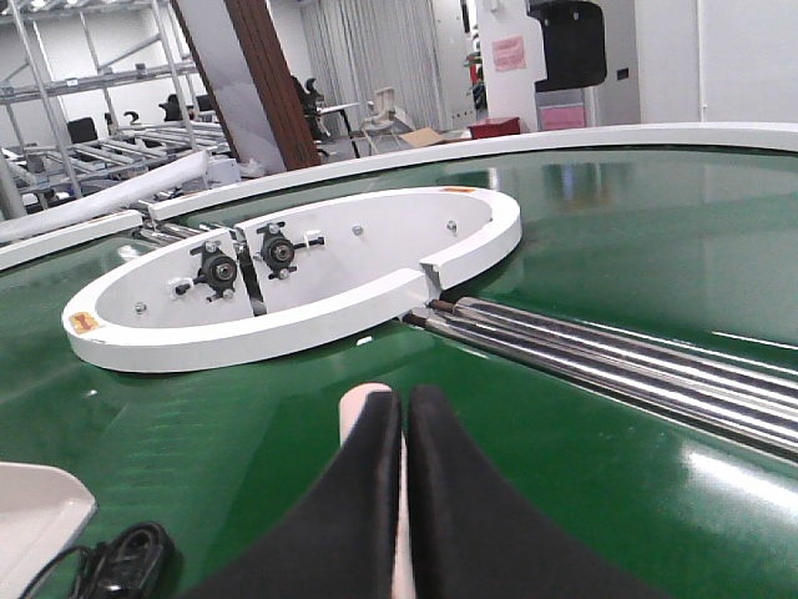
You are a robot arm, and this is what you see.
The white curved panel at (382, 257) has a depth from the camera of 116 cm.
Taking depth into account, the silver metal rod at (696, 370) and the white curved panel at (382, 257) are 74 cm apart.
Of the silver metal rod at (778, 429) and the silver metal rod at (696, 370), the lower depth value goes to the silver metal rod at (778, 429).
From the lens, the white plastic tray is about 44 cm away.
